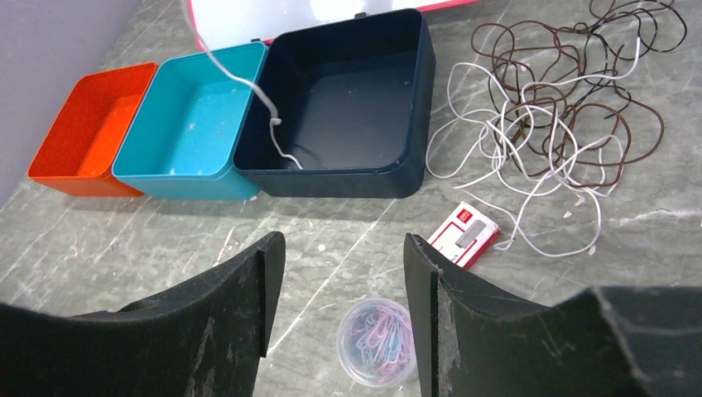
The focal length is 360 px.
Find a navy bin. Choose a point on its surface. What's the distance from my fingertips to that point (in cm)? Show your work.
Where the fingertips would meet: pixel (343, 242), depth ≈ 14.9 cm
Navy bin: pixel (347, 80), depth ≈ 42.8 cm
Forward = object depth - fingertip depth = 42.8 - 14.9 = 27.9 cm
Right of the fingertips ≈ -0.6 cm
Down from the fingertips ≈ -15.7 cm
Straight-line distance = sqrt(forward^2 + right^2 + down^2) = sqrt(27.9^2 + (-0.6)^2 + (-15.7)^2) = 32.0 cm
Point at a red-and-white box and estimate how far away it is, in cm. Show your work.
Pixel: (466, 235)
Edge pixels: (447, 219), (483, 252)
Size in pixels = sqrt((483 - 447)^2 + (252 - 219)^2) = 49 px
Physical size ≈ 3.9 cm
Distance from the camera = focal length * physical size / size in pixels = 360 * 3.9 / 49 = 28.7 cm
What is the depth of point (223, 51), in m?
0.46
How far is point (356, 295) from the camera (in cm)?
31.9
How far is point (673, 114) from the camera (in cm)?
28.5
